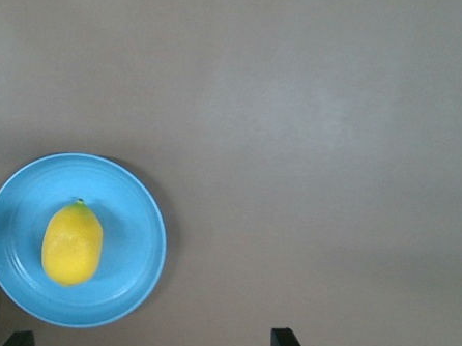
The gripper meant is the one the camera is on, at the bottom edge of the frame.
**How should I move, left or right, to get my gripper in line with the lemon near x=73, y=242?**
left

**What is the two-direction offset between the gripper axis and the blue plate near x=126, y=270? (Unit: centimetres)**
left by 4.8, down by 6.8

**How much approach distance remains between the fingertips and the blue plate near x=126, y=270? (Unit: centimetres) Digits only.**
29.2

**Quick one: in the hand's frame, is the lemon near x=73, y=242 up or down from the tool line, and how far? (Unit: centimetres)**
down by 2.1

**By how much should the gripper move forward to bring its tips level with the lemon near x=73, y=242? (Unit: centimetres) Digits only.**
23.5

